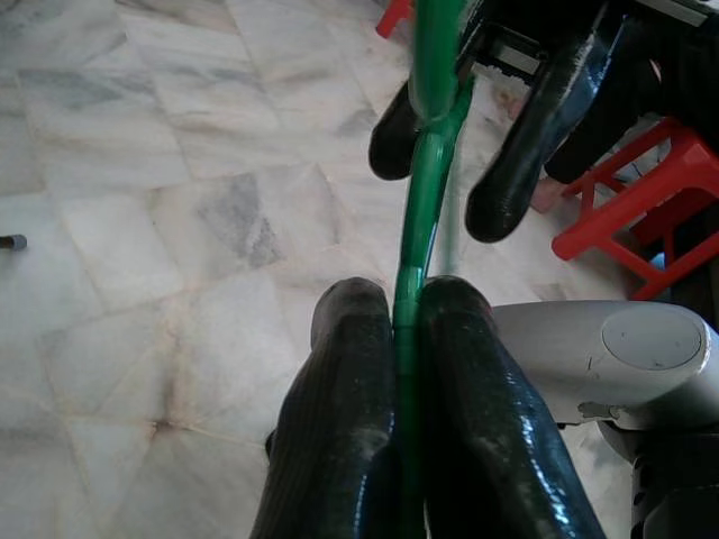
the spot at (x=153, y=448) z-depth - 727 millimetres
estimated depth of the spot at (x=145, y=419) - 744 millimetres
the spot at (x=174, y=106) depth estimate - 1088 millimetres
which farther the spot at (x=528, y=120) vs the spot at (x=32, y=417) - The spot at (x=32, y=417)
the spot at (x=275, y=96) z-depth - 1239 millimetres
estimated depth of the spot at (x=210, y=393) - 801 millimetres
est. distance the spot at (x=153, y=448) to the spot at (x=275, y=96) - 925 millimetres
